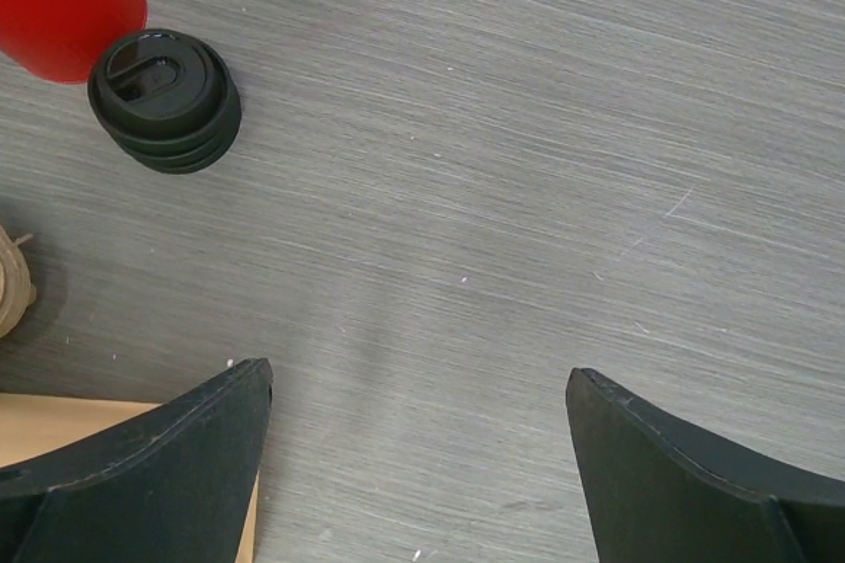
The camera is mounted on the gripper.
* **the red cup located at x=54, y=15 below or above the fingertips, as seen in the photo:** above
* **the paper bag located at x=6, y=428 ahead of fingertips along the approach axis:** 2.5 in
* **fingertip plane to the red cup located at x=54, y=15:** 10.6 in
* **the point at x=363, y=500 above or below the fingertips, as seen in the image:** below
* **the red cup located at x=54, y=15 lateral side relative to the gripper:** left
